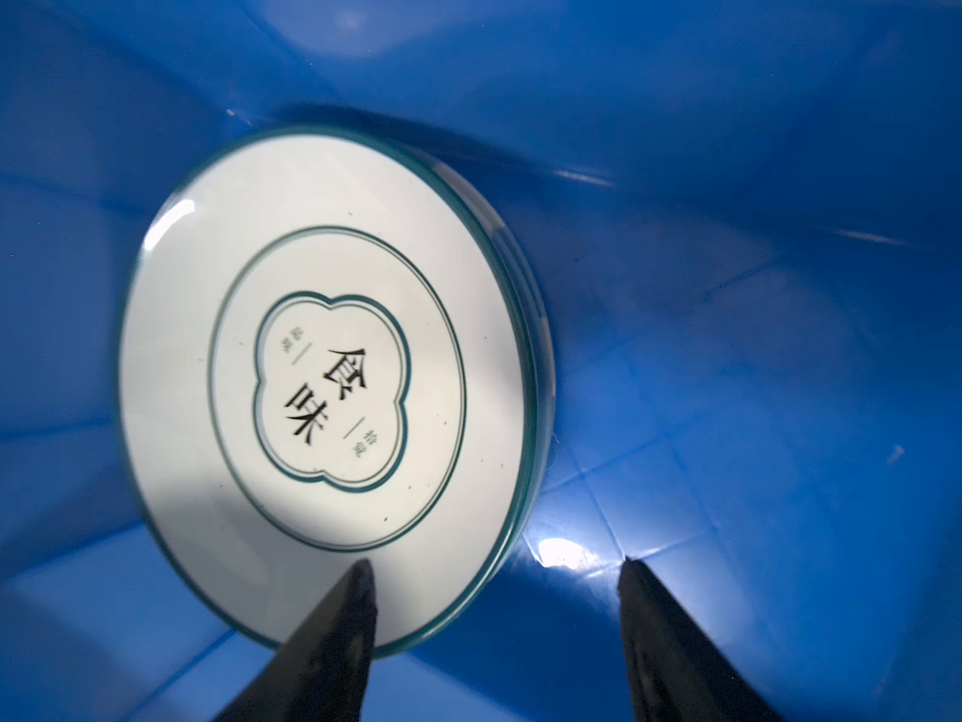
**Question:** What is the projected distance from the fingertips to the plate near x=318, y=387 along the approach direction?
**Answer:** About 9.0 cm, forward only.

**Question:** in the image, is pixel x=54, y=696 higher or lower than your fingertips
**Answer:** Pixel x=54, y=696 is lower in the image.

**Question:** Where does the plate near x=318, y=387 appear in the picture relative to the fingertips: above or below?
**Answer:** The plate near x=318, y=387 appears above the fingertips in the picture.

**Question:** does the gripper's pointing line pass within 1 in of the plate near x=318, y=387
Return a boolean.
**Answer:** false

